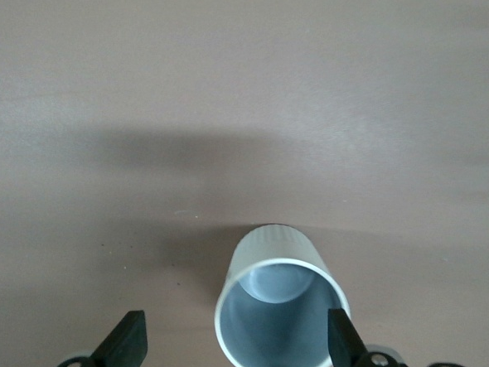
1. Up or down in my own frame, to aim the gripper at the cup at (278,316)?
Down
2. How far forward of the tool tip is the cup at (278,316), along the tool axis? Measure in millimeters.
100 mm
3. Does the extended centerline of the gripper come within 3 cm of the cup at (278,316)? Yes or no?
No
